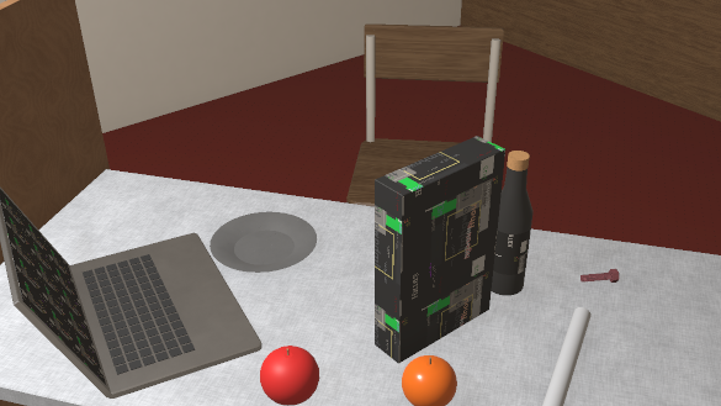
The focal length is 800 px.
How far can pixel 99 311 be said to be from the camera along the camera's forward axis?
3.922ft

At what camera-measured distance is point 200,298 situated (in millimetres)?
1224

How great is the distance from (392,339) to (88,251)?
58.1 cm

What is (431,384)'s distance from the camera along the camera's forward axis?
100.1 centimetres

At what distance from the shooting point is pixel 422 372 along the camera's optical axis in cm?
101.0

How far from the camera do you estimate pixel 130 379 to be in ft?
3.521

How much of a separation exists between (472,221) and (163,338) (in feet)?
1.555

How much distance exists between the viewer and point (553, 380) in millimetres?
1052

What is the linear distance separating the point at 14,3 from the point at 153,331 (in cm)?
58.1

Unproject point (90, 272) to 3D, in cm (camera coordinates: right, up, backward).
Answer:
(-43.9, -11.2, -128.1)

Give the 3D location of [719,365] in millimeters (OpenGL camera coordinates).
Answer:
(496, -225, -1107)

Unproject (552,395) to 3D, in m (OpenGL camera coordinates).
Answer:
(0.248, -0.248, -1.026)

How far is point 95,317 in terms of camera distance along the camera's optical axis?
1185 millimetres

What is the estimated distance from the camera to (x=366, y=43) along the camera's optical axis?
246.2cm

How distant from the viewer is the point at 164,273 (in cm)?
127.9

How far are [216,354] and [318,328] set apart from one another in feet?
0.517

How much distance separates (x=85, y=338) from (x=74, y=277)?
20.0 cm
